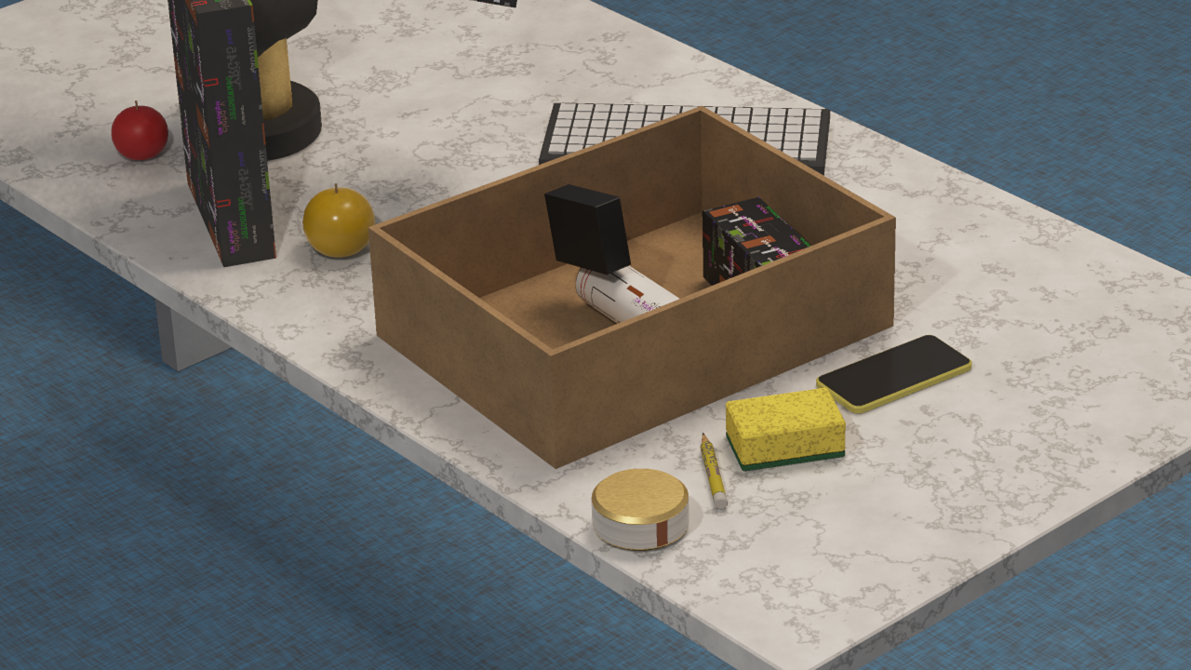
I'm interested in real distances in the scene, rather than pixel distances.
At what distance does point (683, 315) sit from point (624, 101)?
65.1 centimetres

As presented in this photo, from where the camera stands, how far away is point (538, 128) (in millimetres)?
3459

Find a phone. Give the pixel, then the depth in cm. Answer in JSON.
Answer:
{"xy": [894, 373], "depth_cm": 299.3}

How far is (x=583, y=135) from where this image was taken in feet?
11.174

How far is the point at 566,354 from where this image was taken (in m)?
2.835

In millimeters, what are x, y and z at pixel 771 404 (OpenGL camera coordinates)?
(160, -63, -2898)

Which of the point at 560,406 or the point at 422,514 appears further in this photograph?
the point at 422,514

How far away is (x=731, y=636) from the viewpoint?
266.3 centimetres

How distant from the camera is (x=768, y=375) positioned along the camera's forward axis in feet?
9.856

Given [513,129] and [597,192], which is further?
[513,129]

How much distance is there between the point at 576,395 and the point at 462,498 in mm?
1591

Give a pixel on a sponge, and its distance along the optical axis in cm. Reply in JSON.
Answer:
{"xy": [785, 429], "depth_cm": 286.1}

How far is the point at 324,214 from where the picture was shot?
10.467 feet

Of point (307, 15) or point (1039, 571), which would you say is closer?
point (307, 15)

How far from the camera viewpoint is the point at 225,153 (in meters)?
3.156

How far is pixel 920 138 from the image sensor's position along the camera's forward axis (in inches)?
209.13

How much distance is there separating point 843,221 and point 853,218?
1.8cm

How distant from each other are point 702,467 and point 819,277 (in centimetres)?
23.4

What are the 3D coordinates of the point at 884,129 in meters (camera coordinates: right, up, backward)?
(0.483, 0.343, -5.341)
